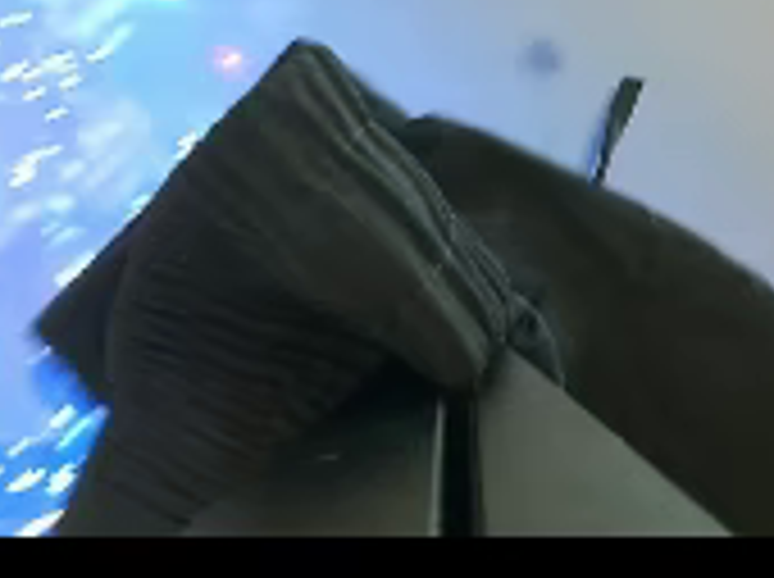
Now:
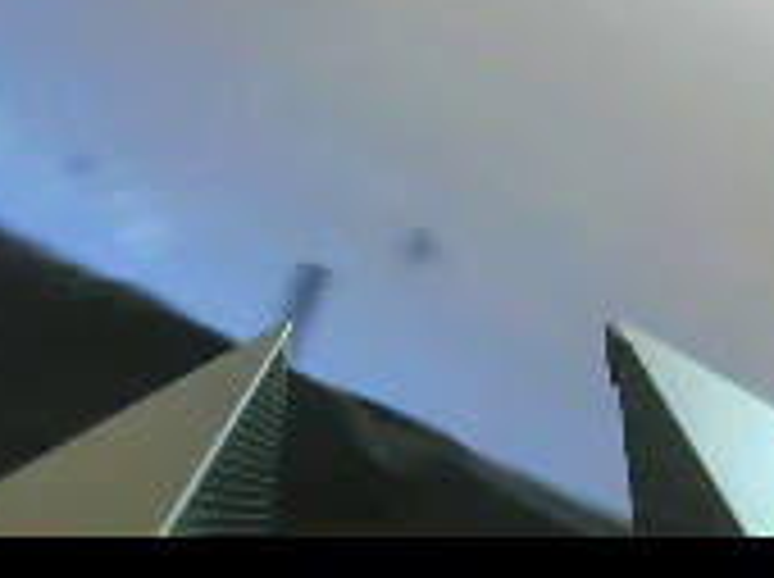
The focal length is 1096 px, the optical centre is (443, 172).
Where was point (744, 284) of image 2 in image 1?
out of view
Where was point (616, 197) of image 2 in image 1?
out of view
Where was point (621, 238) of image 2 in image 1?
out of view
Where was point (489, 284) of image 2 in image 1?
out of view
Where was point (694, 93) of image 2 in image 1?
out of view
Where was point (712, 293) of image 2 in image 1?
out of view
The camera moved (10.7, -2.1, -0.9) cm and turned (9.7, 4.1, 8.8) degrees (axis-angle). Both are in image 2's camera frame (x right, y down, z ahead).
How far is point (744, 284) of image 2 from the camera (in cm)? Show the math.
In image 1: out of view, so can't triangulate
Estimated depth ≈ 51.8 cm
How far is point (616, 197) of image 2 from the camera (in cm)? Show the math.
In image 1: out of view, so can't triangulate
Estimated depth ≈ 51.8 cm
